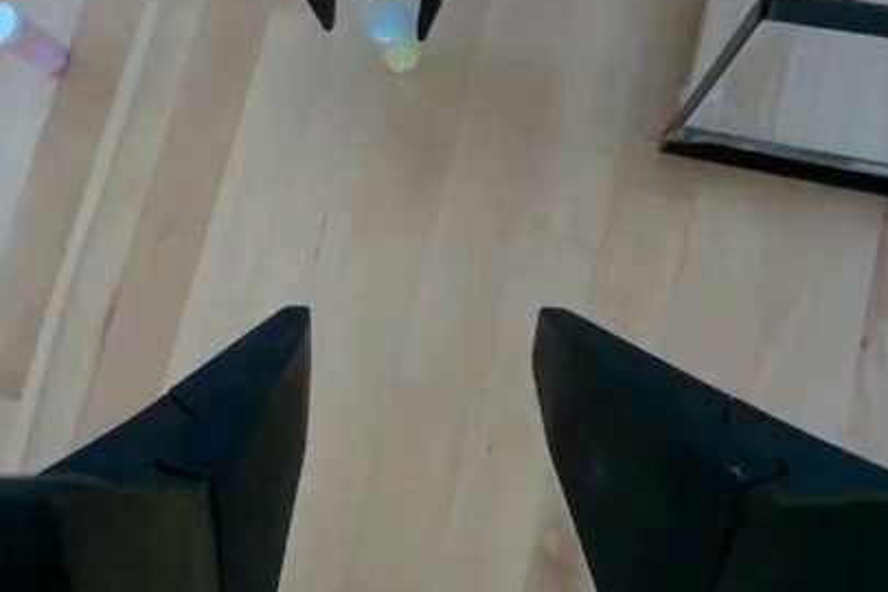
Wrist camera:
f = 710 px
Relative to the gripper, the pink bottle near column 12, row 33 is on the left.
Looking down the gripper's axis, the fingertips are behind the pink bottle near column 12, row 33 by 35.9 cm.
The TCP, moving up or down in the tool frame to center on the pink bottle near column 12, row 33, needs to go 1.9 cm up.
